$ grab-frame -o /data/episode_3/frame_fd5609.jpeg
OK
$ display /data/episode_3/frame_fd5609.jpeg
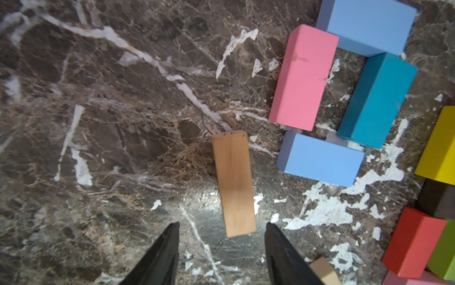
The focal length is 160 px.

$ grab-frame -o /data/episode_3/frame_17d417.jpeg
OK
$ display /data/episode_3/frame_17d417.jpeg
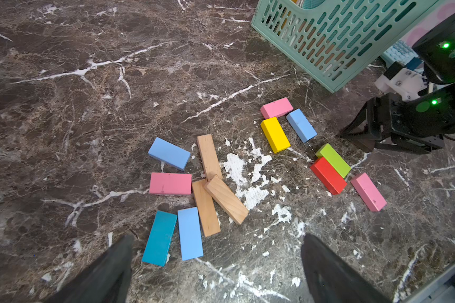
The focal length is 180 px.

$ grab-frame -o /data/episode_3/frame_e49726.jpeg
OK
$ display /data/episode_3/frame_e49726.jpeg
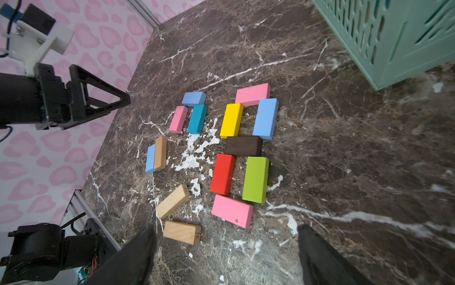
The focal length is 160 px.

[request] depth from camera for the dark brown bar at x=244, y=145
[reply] 10.1 in
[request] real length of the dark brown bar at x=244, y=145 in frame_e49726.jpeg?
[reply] 2.5 in
